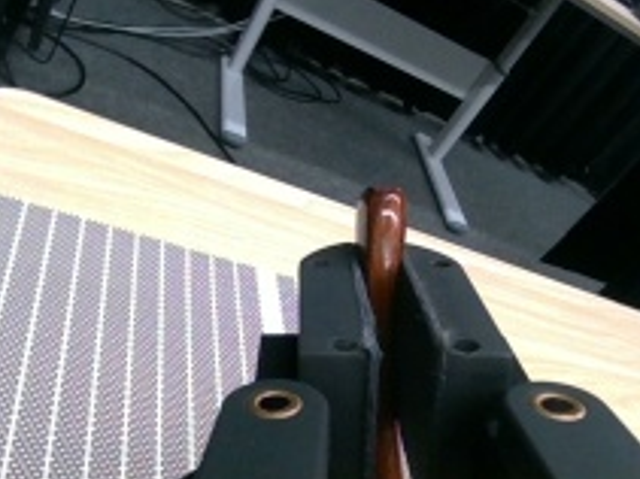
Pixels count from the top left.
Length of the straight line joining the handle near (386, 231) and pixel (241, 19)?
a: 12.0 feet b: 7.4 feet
b
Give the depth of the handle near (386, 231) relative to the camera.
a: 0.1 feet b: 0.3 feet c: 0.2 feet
b
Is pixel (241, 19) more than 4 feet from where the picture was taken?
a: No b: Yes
b
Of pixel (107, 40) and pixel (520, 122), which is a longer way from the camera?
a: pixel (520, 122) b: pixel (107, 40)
a
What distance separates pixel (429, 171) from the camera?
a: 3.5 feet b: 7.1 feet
b
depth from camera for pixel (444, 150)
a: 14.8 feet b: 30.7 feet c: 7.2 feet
c
